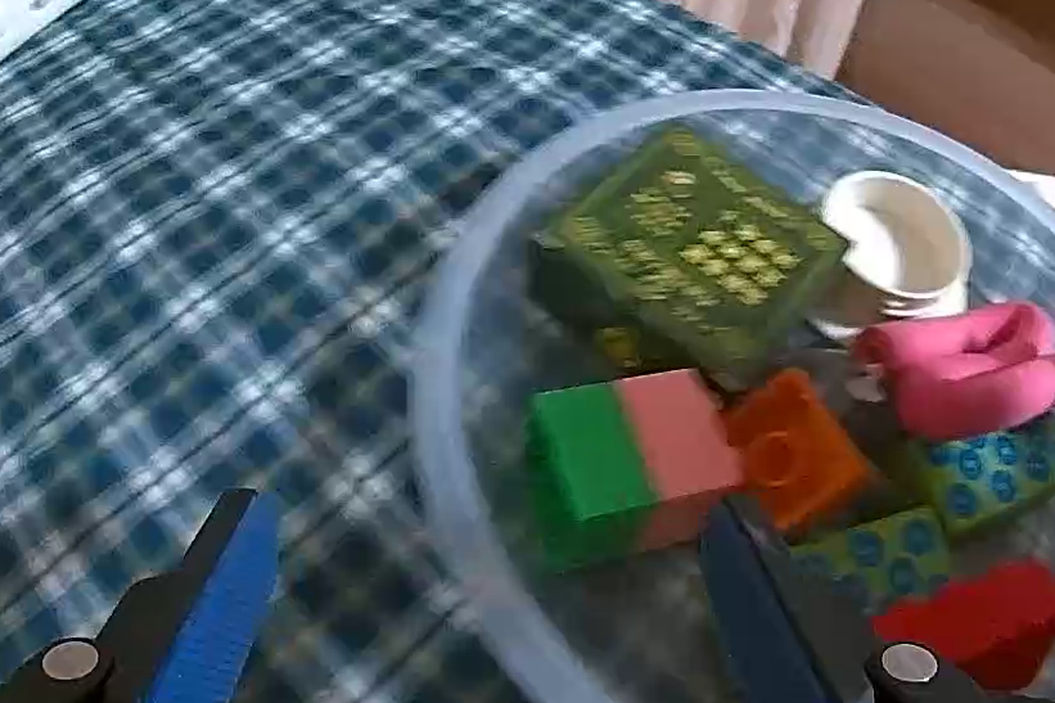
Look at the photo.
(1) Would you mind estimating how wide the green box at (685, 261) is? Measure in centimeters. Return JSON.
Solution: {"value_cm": 6.5}
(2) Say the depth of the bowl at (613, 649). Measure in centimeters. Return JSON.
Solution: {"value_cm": 16.8}
